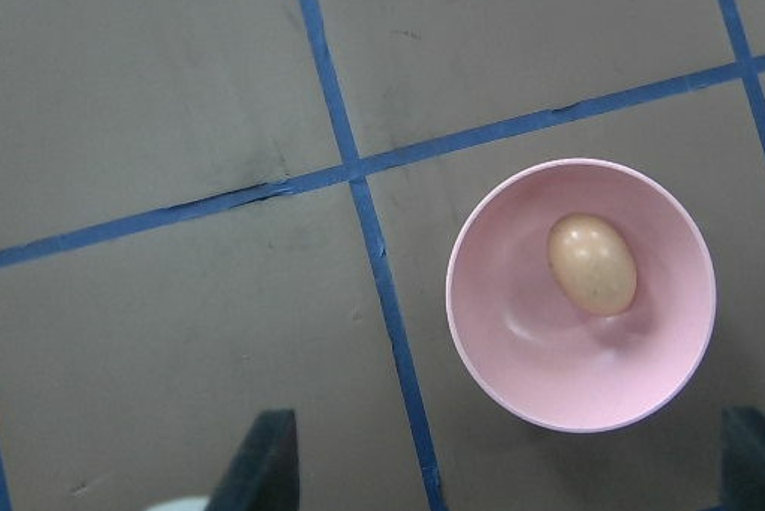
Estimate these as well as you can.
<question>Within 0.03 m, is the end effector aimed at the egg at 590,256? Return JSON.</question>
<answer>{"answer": false}</answer>
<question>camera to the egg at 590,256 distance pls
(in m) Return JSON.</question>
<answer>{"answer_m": 0.370}</answer>
